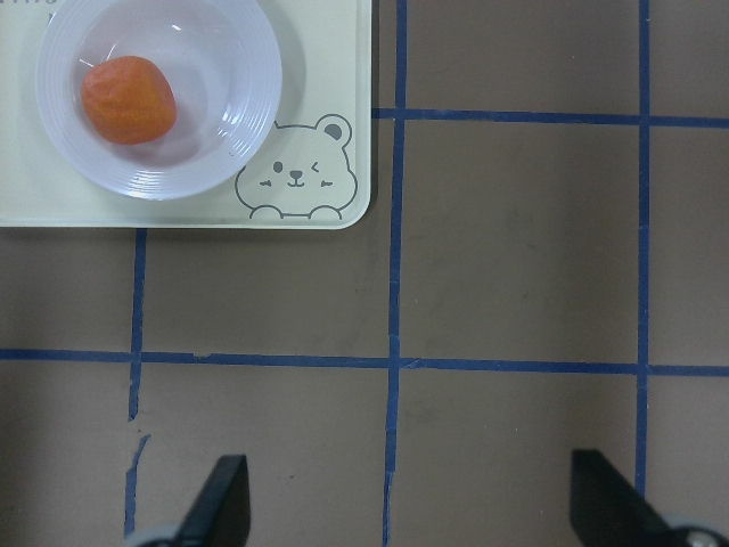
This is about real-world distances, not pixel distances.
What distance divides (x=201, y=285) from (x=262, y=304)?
0.061 metres

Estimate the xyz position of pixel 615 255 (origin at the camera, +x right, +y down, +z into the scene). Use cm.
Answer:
(23.9, -1.7, 50.9)

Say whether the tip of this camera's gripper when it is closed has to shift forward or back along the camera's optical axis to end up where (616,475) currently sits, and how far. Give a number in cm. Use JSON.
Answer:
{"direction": "back", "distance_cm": 3.1}

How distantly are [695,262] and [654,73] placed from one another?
188 millimetres

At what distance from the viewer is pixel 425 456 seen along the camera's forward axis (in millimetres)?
504

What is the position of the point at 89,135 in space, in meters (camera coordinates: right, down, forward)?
(-0.261, -0.130, 0.498)

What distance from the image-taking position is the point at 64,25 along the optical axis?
0.492 metres

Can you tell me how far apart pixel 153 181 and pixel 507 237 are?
34.2 cm

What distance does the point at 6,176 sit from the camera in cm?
50.8

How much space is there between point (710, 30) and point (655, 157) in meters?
0.138

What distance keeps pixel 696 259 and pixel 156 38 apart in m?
0.561

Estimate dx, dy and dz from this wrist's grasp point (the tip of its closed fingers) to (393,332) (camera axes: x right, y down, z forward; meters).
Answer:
(0.014, -0.002, 0.346)

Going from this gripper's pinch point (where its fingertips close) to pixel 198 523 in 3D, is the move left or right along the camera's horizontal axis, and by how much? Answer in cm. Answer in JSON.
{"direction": "left", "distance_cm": 4.8}

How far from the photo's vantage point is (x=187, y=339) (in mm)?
503

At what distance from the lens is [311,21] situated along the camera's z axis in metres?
0.512

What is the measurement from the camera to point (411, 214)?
0.509m

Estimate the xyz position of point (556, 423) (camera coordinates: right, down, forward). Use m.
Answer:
(0.181, 0.143, 0.505)

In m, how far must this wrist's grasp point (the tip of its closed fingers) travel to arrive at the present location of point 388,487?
0.372

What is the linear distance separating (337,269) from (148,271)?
0.592ft

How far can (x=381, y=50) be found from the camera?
51.3 centimetres

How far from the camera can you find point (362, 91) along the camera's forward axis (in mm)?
510

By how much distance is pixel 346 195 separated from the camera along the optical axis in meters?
0.508
